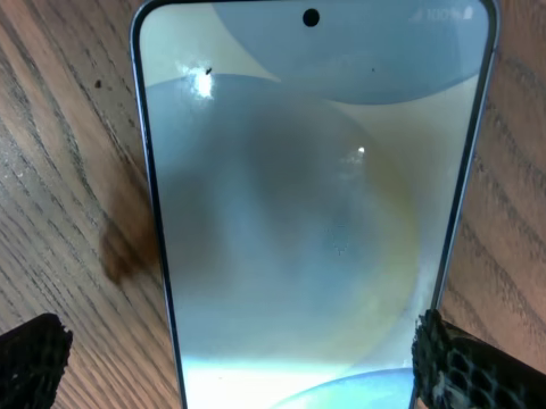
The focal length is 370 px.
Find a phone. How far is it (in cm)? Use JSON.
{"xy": [313, 205], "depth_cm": 9.0}
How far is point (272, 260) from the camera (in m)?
0.10
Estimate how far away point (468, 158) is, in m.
0.09
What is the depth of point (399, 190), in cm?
8.9
